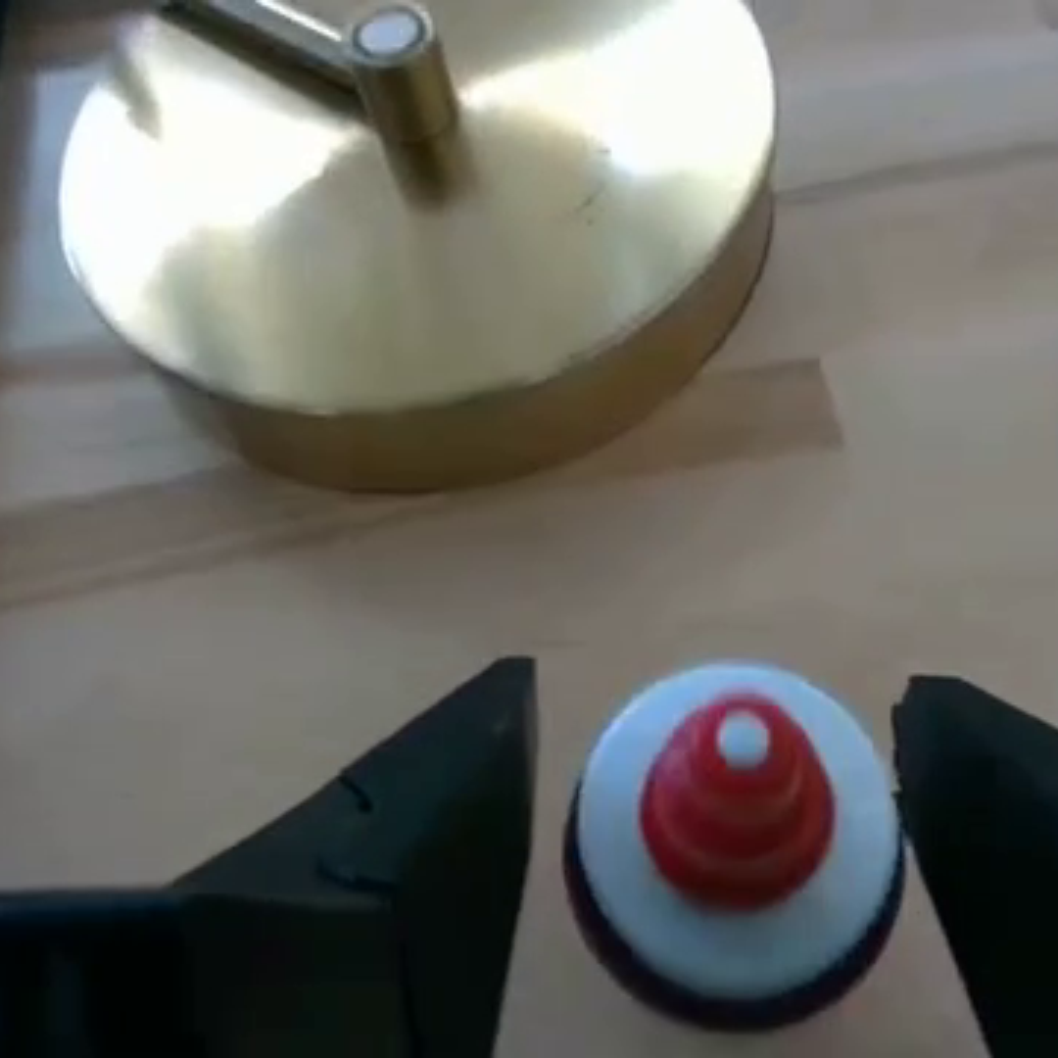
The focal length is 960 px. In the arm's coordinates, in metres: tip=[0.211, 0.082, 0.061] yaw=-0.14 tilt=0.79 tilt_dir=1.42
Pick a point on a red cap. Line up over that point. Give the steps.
Red cap: pixel (739, 794)
Spot straight below the gripper: (691, 808)
Offset right in the picture ≈ -0.003 m
Offset up in the picture ≈ -0.015 m
Picture right, in the arm's axes = (cos(yaw), sin(yaw)) = (cos(-0.14), sin(-0.14)) = (0.990, -0.140)
Picture up, in the arm's axes = (-sin(yaw), cos(yaw)) = (0.140, 0.990)
Move = offset right * picture right + offset up * picture up = -0.003 * (0.990, -0.140) + (-0.015) * (0.140, 0.990) = (-0.005, -0.014) m
Goal = tip + move = (0.211, 0.082) + (-0.005, -0.014) = (0.206, 0.068) m
Distance to move = sqrt((-0.005)^2 + (-0.014)^2) = 0.015 m
Lined up before the move (within 0.02 m)? 0.015 < 0.02, so yes
